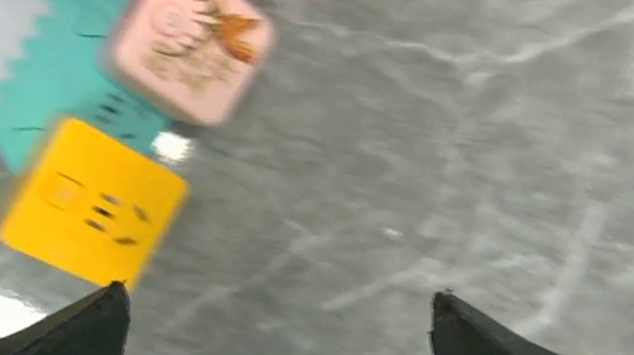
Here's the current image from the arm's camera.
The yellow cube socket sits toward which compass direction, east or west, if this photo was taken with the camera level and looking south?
east

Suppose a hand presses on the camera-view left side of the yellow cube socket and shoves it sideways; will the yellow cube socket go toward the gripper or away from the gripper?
toward the gripper

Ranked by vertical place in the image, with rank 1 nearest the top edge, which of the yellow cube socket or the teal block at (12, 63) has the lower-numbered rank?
the teal block

